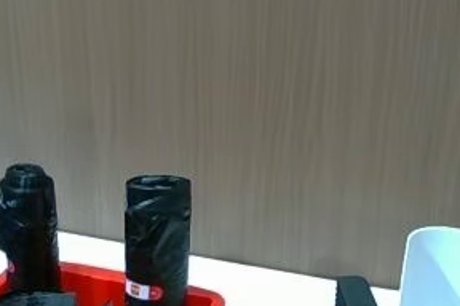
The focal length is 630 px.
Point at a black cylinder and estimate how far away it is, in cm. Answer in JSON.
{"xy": [158, 203], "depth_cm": 41.7}
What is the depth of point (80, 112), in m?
0.646
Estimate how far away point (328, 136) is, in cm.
57.5
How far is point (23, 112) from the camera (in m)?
0.667
